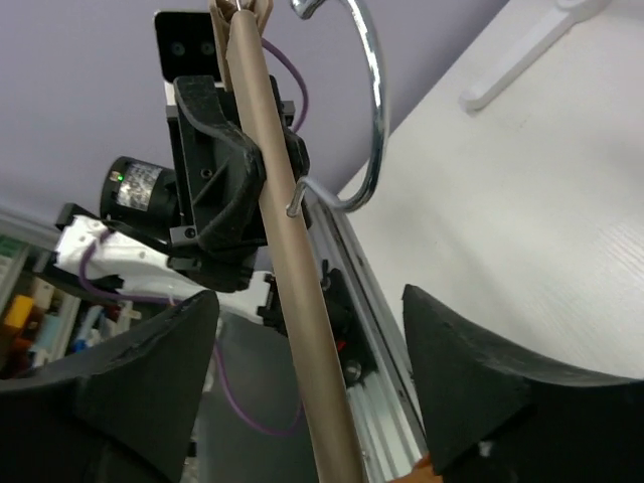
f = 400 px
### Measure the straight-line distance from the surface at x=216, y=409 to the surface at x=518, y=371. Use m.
0.865

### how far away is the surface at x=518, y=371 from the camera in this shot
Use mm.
71

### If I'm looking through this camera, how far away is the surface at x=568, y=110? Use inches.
18.2

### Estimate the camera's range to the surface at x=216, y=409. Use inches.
32.7

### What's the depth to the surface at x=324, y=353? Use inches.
5.3

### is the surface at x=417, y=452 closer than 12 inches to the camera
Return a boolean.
False

